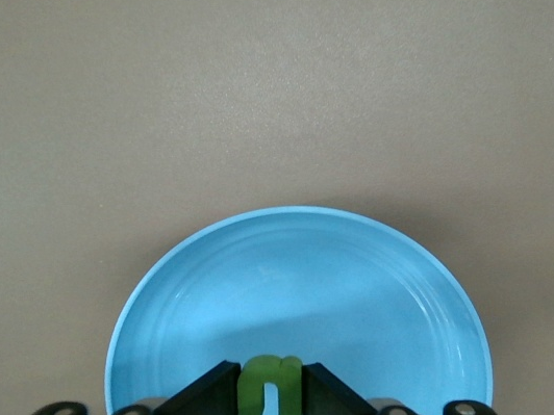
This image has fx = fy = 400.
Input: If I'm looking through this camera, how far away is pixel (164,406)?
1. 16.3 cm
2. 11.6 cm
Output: 2
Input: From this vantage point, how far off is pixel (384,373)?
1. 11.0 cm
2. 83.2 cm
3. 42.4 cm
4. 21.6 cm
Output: 4
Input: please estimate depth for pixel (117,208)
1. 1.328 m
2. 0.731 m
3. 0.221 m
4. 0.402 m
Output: 3
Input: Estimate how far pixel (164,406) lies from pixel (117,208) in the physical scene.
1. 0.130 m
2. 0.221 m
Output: 1
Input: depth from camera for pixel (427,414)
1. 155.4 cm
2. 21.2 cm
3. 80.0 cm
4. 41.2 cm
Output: 2
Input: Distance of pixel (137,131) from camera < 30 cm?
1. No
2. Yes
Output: 2
